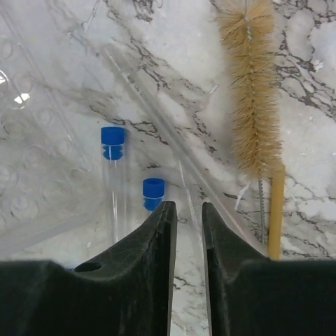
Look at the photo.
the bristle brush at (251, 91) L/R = right
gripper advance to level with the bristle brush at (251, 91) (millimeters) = 61
